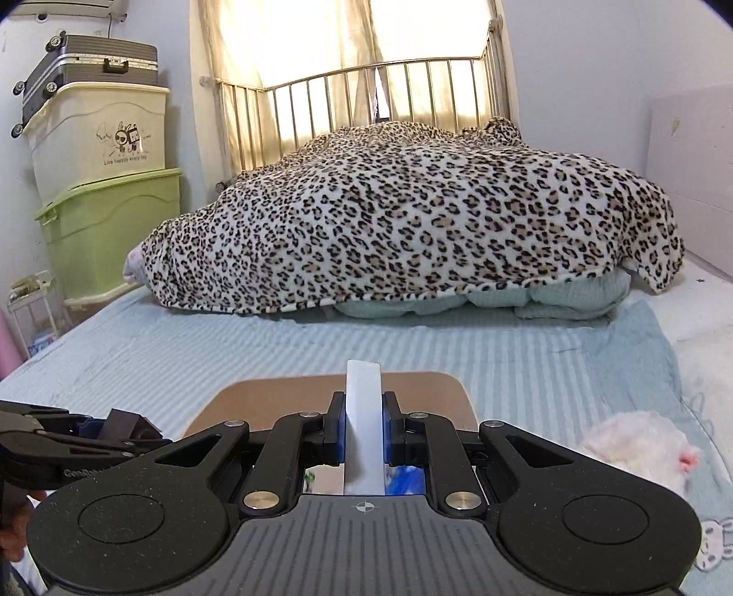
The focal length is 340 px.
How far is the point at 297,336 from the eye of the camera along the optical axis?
0.720 m

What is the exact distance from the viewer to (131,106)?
980 mm

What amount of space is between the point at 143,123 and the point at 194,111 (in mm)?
295

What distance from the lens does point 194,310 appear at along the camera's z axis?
36.49 inches

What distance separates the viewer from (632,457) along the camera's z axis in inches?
8.64

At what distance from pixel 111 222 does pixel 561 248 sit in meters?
1.471

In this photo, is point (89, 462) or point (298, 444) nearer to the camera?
point (298, 444)

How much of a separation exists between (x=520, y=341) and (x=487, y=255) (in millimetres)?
175

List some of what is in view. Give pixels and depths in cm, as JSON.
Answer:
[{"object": "white carton", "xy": [363, 427], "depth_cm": 11.3}]

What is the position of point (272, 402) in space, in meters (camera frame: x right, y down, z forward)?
(-0.117, 0.102, 0.420)

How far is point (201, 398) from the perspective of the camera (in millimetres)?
546

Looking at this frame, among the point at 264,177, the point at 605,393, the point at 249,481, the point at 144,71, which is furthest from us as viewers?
the point at 144,71

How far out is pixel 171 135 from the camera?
4.370ft

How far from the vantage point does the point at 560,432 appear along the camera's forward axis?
39.1 centimetres

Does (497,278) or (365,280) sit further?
(365,280)

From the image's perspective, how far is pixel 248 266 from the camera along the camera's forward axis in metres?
0.784

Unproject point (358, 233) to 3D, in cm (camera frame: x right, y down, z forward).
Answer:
(-1.2, -17.8, 67.3)

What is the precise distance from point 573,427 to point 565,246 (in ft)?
1.105
